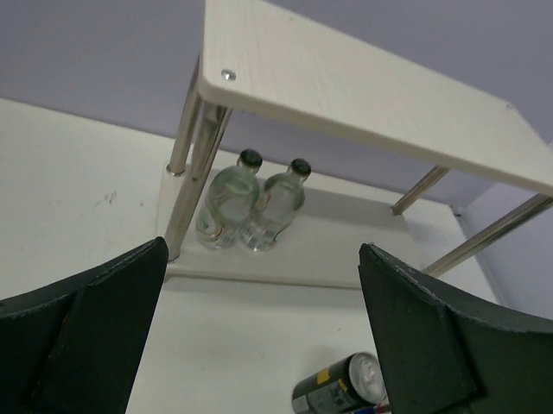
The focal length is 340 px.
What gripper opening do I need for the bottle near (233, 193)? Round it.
2 in
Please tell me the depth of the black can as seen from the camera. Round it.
15 in
